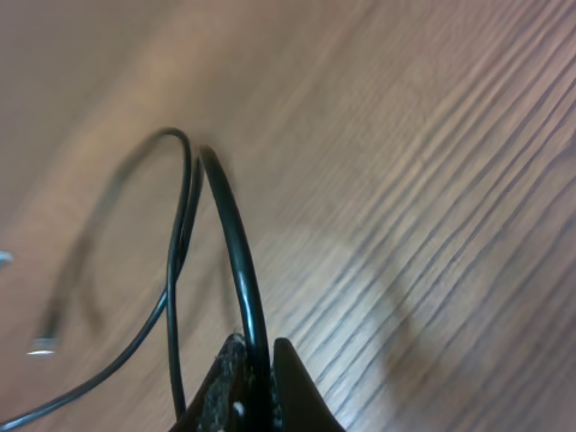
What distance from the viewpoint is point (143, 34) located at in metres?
0.330

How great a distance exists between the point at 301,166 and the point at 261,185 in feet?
0.096

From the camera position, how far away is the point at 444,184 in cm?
21.4

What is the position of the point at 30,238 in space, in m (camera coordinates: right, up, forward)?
(-0.215, -0.019, 0.312)

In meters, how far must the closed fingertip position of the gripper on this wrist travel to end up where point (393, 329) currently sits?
0.125

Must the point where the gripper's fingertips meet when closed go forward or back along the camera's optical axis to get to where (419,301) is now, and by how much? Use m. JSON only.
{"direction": "forward", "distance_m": 0.107}

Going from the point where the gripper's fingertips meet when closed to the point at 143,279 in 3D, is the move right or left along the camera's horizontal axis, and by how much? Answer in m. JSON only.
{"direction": "left", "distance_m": 0.095}

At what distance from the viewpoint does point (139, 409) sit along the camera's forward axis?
23.8 cm

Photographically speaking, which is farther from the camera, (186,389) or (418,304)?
(186,389)

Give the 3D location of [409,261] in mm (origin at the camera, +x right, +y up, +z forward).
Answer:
(64, -24, 209)

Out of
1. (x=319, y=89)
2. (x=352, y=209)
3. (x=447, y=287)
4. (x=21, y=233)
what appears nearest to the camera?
(x=447, y=287)

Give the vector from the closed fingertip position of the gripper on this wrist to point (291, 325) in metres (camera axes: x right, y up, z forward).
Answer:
(0.006, -0.028, 0.126)

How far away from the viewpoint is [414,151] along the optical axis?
8.83 inches

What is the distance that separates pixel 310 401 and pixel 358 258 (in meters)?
0.160

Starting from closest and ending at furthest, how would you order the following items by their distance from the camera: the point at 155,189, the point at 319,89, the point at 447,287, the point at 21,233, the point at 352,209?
the point at 447,287 → the point at 352,209 → the point at 319,89 → the point at 155,189 → the point at 21,233

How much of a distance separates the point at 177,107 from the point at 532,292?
0.257 metres

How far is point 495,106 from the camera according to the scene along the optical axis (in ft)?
0.711

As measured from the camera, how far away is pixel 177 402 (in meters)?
0.230

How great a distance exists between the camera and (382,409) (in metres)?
0.195

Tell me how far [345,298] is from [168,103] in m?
0.200

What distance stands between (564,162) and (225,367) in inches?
7.94

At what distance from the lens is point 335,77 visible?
0.836 feet

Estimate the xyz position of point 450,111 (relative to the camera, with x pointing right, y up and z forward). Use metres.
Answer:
(0.092, 0.059, 0.224)

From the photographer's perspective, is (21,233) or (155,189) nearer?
(155,189)

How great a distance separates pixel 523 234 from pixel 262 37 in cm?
21.4

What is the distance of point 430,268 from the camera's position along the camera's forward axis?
0.205 m
